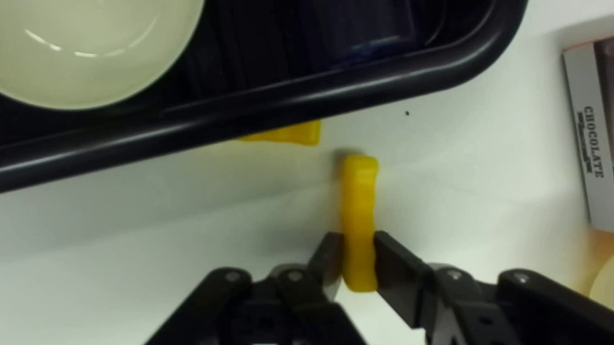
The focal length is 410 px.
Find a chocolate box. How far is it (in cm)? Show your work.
Location: (606, 140)
Opposite edges: (598, 40), (598, 229)
Apparent size = 229 - 40 = 189 px
True size ≈ 7.4 cm
Depth = focal length * true size / apparent size = 410 * 7.4 / 189 = 16.1 cm
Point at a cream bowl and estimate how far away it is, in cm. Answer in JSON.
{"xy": [66, 50], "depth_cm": 14.4}
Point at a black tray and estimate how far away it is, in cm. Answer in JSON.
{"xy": [230, 119], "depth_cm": 13.2}
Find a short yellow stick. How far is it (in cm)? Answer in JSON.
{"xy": [359, 203], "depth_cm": 15.7}
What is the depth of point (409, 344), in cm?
12.8
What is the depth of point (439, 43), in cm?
13.5
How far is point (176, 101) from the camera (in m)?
0.156
